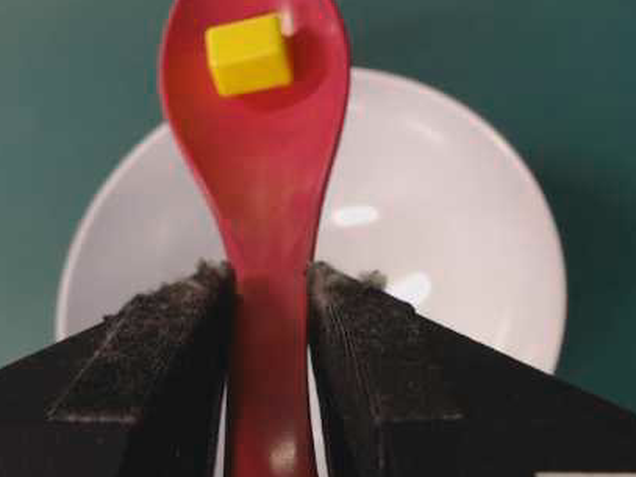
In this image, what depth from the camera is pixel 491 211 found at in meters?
0.330

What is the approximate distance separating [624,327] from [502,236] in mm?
59

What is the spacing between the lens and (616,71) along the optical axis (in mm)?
387

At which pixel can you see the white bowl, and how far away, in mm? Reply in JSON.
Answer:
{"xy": [450, 215], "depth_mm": 348}

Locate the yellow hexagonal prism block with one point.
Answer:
(249, 55)

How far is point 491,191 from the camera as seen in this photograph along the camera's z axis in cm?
32.8

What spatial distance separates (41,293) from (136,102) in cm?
9.0

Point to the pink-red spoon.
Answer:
(264, 135)

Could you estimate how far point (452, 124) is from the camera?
0.331m

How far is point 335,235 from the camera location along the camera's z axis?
36.4 cm

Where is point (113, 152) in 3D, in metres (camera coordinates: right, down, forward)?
(-0.084, -0.035, 0.415)

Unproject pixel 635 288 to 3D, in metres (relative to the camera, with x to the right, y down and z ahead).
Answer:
(0.109, 0.017, 0.352)

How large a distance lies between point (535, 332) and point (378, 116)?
98mm

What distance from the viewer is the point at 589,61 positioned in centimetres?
39.1

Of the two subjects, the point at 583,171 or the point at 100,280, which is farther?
the point at 583,171

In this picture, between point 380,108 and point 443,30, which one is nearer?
point 380,108

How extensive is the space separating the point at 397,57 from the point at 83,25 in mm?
141

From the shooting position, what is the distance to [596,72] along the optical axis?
38.9 cm

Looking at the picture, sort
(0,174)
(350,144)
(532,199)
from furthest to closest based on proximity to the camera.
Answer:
(0,174)
(350,144)
(532,199)

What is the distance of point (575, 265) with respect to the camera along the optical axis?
0.359m
